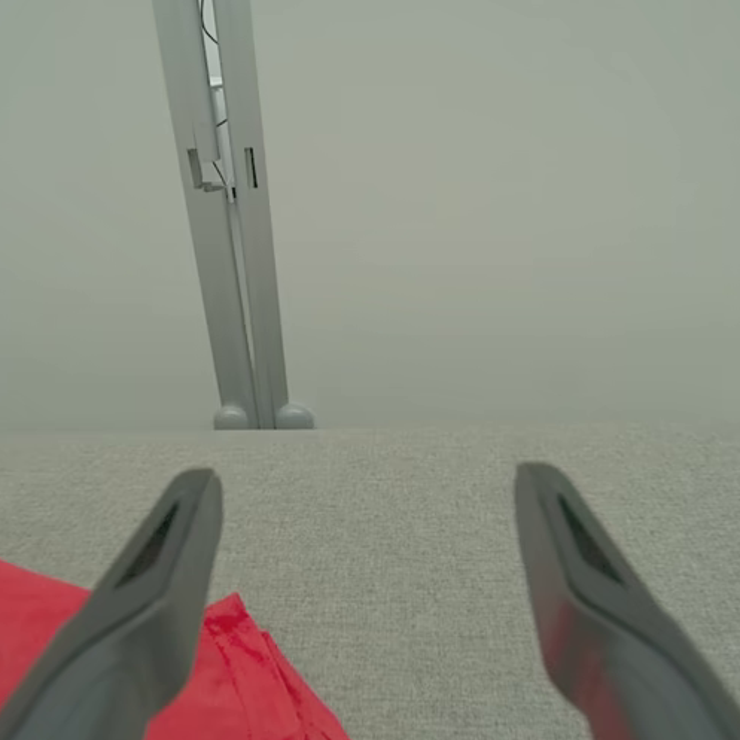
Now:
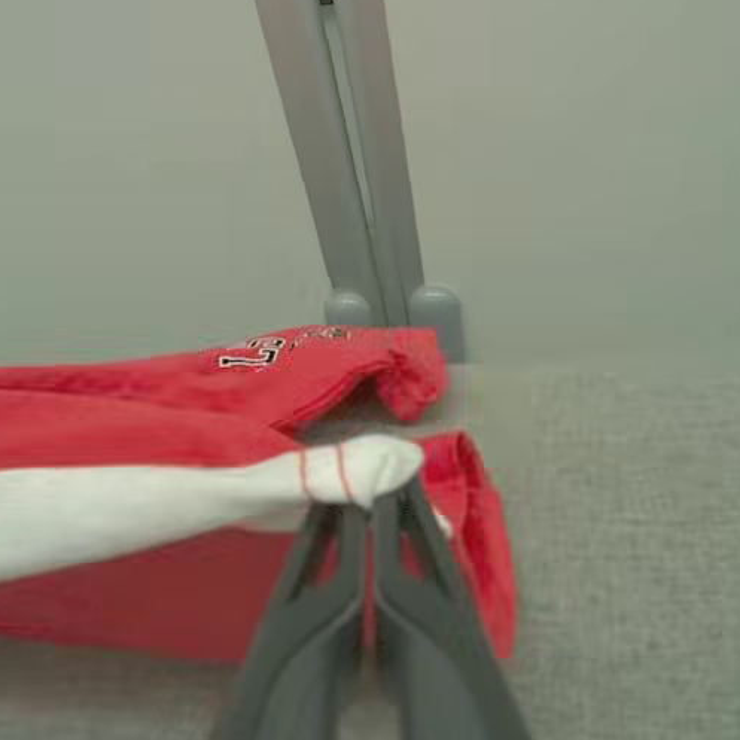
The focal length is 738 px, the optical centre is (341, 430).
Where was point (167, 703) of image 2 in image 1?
hidden
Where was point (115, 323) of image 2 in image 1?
[43, 422]
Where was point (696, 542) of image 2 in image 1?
[413, 494]
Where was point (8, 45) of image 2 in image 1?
[4, 212]
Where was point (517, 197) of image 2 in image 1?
[353, 350]
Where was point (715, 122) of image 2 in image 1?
[476, 314]
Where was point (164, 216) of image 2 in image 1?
[100, 342]
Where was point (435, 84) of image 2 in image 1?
[302, 273]
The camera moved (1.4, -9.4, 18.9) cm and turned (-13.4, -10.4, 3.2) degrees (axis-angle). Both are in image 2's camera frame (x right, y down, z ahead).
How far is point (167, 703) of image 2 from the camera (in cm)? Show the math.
Match in image 1: hidden, so can't triangulate
Estimated depth ≈ 19.1 cm
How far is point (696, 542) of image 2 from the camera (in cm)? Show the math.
Match in image 1: (413, 494)
Lens distortion: small
Without the rotation = (413, 494) rotated by (13.4, 10.4, -3.2) degrees = (553, 311)
Shift in y = 311 − 542 = -231 px
Pixels from centre = 311 − 430 = -119 px
Depth = (focal length × move down − pixels from centre × move ahead) ÷ shift = (738 × (-9.4) − (-119) × 18.9) ÷ (-231) = (-6937.2 − (-2249.1)) ÷ (-231) = -4688.1 ÷ (-231) = 20.3 cm
